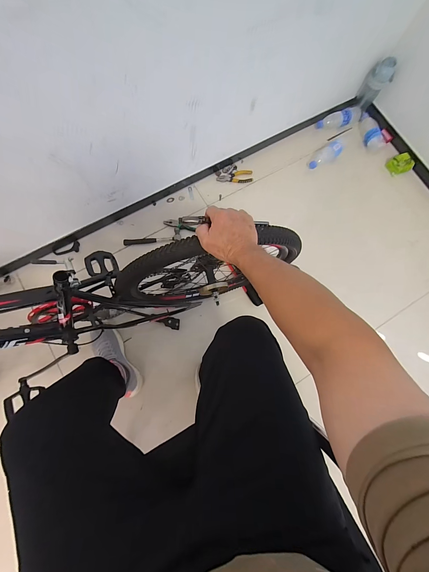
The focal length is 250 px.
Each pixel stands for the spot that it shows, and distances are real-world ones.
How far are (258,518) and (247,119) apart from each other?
1.107 meters

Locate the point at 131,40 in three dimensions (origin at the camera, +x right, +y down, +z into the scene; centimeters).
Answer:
(-17.7, -52.1, 52.8)

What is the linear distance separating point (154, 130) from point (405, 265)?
110.9 centimetres

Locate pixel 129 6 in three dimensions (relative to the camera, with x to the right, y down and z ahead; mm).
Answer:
(-165, -546, 487)

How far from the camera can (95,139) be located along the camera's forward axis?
0.677 metres

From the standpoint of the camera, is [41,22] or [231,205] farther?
[231,205]

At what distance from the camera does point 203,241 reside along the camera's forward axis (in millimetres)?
459

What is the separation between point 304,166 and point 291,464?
1153 millimetres

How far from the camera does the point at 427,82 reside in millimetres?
1013

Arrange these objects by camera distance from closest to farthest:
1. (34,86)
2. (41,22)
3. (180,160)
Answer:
(41,22) → (34,86) → (180,160)

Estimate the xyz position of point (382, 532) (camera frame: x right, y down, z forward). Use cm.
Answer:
(10.6, 15.5, 15.7)

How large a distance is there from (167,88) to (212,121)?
21.5 cm

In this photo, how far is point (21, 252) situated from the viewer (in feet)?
2.935

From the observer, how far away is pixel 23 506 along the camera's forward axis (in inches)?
14.81

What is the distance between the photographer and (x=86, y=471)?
0.433m

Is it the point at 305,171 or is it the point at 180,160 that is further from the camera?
the point at 305,171

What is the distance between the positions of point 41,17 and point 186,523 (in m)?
0.859

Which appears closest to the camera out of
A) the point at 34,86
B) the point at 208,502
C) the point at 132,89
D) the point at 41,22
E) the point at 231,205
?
the point at 208,502

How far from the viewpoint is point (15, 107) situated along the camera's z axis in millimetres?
526

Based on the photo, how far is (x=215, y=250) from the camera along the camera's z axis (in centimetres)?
46.0

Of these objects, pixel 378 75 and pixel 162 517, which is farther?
pixel 378 75

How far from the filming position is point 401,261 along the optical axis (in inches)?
41.88

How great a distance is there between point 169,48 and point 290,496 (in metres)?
0.901
